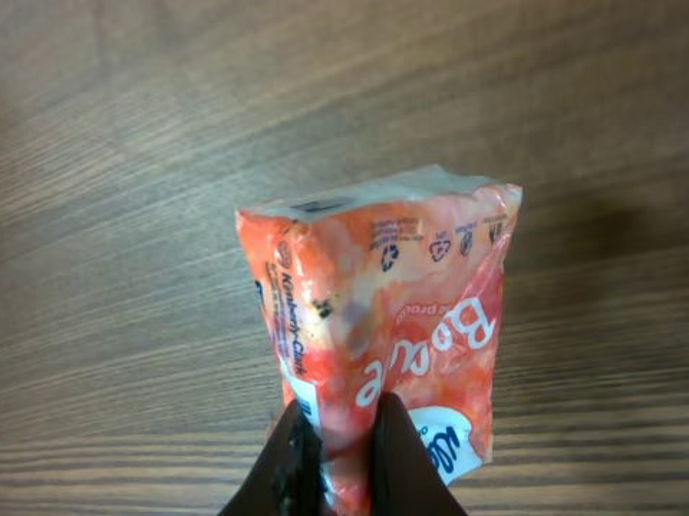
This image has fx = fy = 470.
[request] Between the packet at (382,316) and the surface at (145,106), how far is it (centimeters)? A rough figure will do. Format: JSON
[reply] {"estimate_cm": 19}
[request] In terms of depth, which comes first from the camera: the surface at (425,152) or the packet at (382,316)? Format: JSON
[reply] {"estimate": "packet at (382,316)"}
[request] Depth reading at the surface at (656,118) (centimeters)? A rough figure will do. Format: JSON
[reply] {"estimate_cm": 14}
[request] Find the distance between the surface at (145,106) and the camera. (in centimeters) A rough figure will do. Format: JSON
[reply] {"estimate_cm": 22}
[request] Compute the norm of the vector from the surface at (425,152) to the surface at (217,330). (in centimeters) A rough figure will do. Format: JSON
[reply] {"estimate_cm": 11}
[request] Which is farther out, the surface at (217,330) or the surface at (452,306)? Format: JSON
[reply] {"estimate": "surface at (217,330)"}
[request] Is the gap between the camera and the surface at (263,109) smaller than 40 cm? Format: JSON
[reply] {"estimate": true}
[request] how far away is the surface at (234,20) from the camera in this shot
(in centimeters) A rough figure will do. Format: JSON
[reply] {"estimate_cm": 20}
